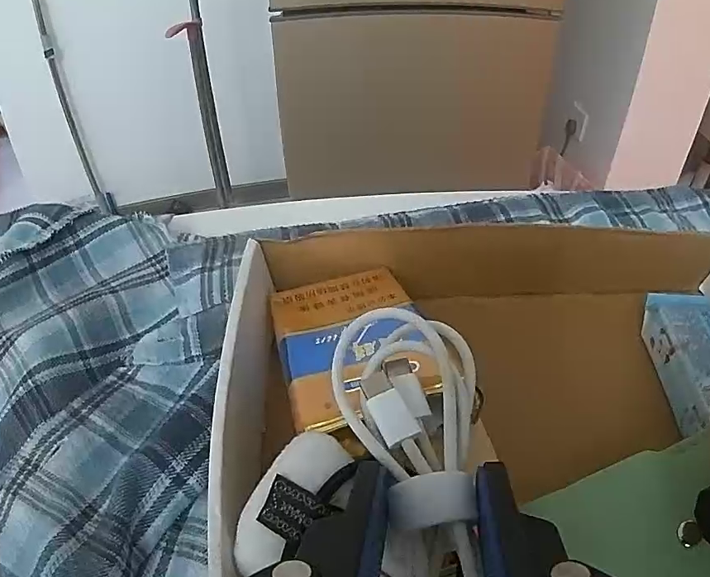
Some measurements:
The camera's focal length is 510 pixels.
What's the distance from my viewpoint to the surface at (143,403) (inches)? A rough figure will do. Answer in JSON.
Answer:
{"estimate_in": 8}
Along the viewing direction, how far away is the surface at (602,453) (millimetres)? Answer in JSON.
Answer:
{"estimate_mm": 175}
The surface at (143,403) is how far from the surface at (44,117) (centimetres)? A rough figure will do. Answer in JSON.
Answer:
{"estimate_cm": 153}
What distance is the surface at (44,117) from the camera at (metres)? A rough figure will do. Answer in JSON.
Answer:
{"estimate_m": 1.30}
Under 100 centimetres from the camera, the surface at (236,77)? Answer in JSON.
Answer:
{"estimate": false}
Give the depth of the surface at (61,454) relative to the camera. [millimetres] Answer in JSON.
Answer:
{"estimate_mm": 167}
